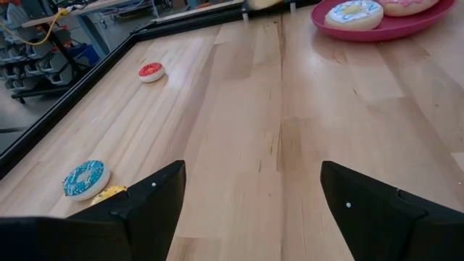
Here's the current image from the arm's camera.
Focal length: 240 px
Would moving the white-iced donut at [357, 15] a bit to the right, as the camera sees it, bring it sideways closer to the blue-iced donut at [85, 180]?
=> No
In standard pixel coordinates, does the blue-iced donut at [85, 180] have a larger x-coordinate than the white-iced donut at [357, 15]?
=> No
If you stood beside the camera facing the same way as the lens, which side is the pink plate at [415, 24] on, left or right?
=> Right
